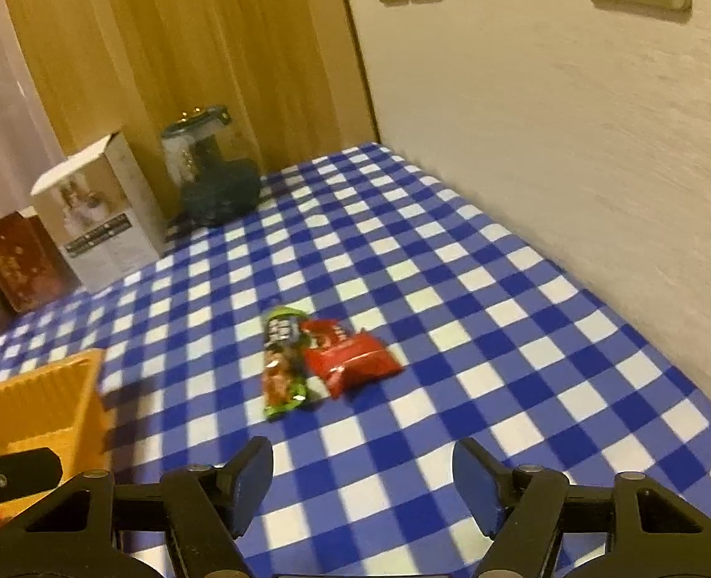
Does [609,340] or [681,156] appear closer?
[681,156]

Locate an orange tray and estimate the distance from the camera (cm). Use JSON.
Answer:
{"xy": [27, 402], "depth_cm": 38.2}

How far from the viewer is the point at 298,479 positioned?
0.982 feet

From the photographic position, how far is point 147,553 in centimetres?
26.7

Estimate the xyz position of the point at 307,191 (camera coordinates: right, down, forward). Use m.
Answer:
(-0.070, -0.145, 0.683)

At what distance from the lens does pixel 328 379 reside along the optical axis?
1.118 ft

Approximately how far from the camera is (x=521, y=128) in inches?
15.53

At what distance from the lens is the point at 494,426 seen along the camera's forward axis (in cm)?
29.6

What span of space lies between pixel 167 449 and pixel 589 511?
1.149 ft

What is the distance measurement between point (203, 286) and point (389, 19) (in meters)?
0.423

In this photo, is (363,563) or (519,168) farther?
(519,168)

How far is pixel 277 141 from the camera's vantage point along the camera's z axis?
2.444ft

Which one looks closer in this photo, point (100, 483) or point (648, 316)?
point (100, 483)

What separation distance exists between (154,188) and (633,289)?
687 mm

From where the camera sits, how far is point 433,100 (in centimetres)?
54.3

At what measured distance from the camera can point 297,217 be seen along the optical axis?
0.622 metres

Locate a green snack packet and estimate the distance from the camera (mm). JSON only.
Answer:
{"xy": [284, 365], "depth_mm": 362}

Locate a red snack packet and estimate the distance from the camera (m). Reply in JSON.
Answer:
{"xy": [349, 360], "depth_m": 0.345}

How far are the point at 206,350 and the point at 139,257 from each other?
0.857 ft

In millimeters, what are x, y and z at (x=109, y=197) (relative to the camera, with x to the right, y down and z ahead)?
(-328, -129, 560)
